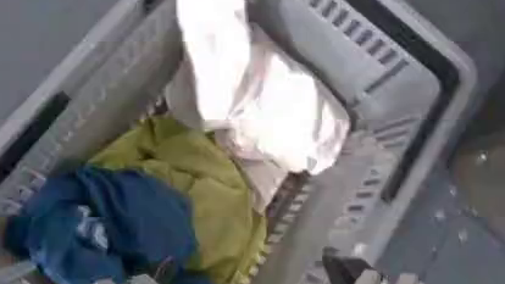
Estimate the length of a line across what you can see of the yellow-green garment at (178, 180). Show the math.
True span: about 21.8 cm
Opposite edges: (132, 130), (254, 263)
Apparent span = sqrt((254 - 132)^2 + (263 - 130)^2) = 180 px
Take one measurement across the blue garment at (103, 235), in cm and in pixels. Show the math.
True span: about 17.2 cm
Opposite edges: (6, 239), (192, 232)
Apparent span = sqrt((192 - 6)^2 + (239 - 232)^2) = 186 px
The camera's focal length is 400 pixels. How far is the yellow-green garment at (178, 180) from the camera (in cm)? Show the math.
Depth = focal length * true span / apparent span = 400 * 21.8 / 180 = 48.4 cm
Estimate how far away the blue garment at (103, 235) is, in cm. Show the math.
Depth = focal length * true span / apparent span = 400 * 17.2 / 186 = 37.0 cm
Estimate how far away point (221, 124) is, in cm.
47.2
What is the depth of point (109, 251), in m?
0.377
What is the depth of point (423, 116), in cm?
40.1
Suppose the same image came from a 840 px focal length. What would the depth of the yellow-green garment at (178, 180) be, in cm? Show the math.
Depth = focal length * true span / apparent span = 840 * 21.8 / 180 = 101.7 cm
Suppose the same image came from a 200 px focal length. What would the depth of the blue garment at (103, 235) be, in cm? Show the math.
Depth = focal length * true span / apparent span = 200 * 17.2 / 186 = 18.5 cm
